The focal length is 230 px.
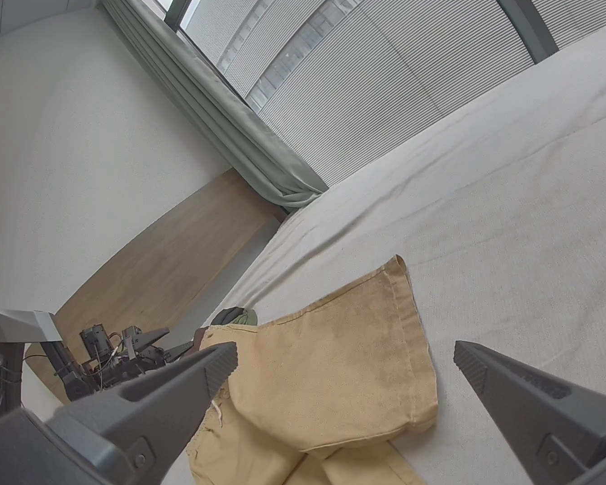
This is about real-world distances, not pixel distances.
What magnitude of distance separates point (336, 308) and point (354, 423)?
0.685 ft

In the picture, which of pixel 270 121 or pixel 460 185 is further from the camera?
pixel 270 121

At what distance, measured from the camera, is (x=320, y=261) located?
1.825 feet

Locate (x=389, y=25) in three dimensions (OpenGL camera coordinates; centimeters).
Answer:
(34.0, 95.1, -72.8)

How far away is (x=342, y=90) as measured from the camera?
100.7 cm

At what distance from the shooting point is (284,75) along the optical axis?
1084 mm

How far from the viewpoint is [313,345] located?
32.7cm

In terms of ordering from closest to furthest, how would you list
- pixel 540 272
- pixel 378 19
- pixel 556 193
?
pixel 540 272
pixel 556 193
pixel 378 19

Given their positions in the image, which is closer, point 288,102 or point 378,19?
point 378,19

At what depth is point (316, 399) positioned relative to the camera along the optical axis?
215 mm

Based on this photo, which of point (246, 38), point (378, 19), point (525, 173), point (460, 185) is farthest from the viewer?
point (246, 38)

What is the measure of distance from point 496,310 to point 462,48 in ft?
3.68

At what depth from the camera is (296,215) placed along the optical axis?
132.3 centimetres

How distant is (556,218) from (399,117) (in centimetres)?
101.7

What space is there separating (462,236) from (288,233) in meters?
0.91

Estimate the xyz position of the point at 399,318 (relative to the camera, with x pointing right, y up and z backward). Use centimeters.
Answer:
(10.6, -8.7, -24.3)

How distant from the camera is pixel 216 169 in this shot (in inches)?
54.36

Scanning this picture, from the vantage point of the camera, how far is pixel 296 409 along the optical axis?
0.21m

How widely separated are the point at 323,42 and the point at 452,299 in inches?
48.57

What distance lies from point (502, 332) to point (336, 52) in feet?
4.08

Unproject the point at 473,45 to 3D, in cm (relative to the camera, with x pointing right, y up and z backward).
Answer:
(68.4, 83.6, -61.4)

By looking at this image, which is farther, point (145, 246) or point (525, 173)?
point (145, 246)

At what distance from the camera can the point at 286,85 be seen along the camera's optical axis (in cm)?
111.0
